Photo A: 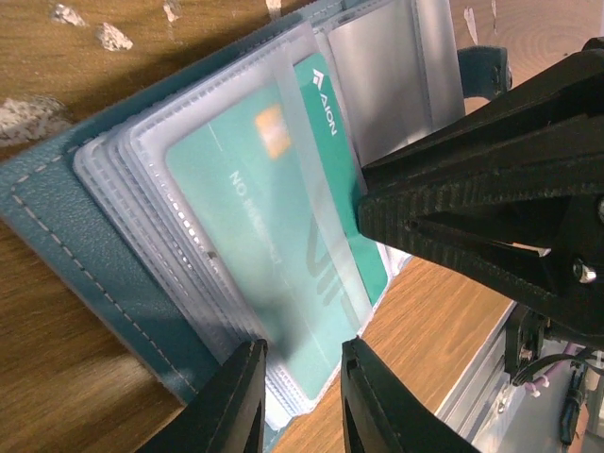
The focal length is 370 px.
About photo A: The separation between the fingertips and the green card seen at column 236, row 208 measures 4cm.
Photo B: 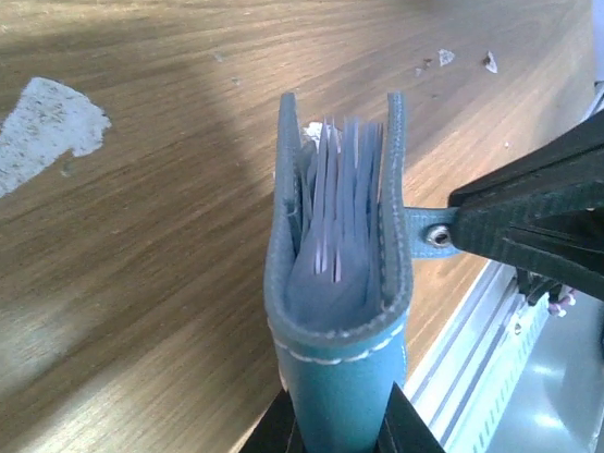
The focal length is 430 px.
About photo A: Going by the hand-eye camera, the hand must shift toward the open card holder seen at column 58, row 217 up.
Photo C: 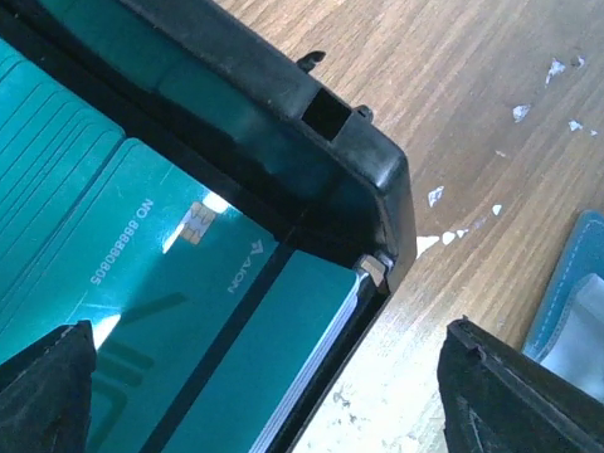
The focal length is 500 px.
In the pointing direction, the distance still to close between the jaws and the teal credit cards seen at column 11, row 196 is 4cm.
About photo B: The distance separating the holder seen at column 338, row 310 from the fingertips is 4cm.
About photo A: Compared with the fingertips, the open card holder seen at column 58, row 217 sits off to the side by 4cm to the left.
